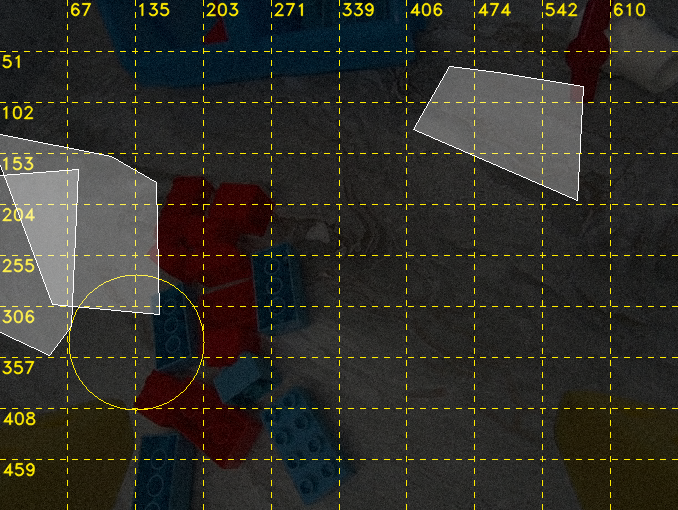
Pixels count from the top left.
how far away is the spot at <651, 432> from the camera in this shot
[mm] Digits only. 70
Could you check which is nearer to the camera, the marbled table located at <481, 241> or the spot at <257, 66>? marbled table located at <481, 241>
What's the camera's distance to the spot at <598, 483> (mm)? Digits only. 80
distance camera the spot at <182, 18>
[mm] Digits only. 499
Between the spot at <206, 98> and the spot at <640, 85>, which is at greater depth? spot at <206, 98>
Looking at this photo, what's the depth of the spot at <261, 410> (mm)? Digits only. 306
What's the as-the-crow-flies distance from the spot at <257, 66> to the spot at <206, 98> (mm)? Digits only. 91
